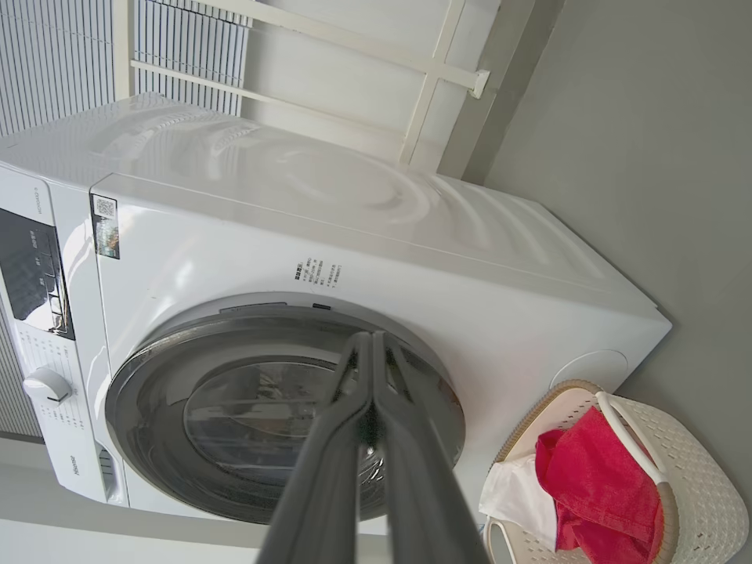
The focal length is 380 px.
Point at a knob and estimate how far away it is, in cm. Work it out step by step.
Location: (45, 385)
Edge pixels: (32, 373), (60, 401)
Apparent size = sqrt((60 - 32)^2 + (401 - 373)^2) = 40 px
Physical size: about 5.0 cm
Distance = focal length * physical size / apparent size = 380 * 5.0 / 40 = 47.5 cm
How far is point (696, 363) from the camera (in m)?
0.474
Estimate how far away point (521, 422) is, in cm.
56.6
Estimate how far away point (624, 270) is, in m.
0.609
